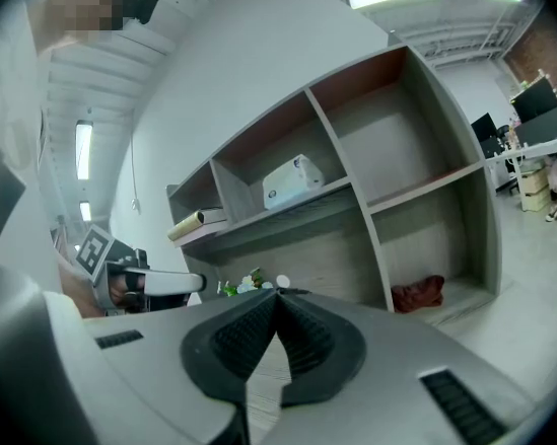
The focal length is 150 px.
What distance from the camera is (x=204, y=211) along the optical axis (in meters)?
0.427

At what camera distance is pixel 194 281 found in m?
0.171

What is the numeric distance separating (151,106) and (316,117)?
1393 millimetres

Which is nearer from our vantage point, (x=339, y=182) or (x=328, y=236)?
(x=339, y=182)

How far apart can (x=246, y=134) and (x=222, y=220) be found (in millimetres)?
264

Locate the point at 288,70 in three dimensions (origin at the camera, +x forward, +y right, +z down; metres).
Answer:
(0.370, 0.035, -0.503)

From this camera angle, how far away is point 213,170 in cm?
39.5

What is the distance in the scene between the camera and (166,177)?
763mm

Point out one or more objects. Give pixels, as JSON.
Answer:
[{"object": "red cloth", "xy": [417, 293]}]

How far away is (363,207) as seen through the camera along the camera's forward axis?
248mm

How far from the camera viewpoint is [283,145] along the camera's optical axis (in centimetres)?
42.8

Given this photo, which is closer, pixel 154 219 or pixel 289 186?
pixel 289 186

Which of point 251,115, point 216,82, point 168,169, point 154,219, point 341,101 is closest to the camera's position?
point 341,101

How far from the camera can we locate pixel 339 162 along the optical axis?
0.370 metres

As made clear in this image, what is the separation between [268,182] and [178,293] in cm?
29.9

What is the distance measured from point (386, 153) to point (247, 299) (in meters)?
0.423

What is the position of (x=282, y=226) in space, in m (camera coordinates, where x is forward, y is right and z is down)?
(0.462, 0.012, 0.013)

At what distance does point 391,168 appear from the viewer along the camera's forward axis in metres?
0.314
